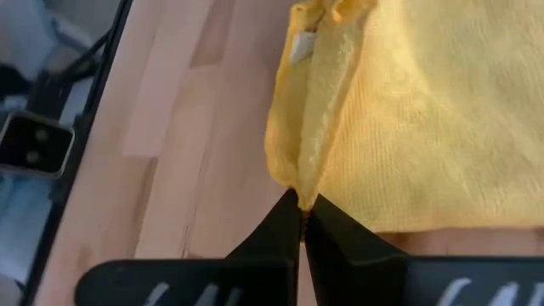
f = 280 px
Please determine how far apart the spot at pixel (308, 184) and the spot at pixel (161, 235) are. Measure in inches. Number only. 5
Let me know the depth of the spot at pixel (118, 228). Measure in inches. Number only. 7
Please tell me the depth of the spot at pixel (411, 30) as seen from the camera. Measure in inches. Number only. 5
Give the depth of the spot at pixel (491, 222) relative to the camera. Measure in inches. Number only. 4
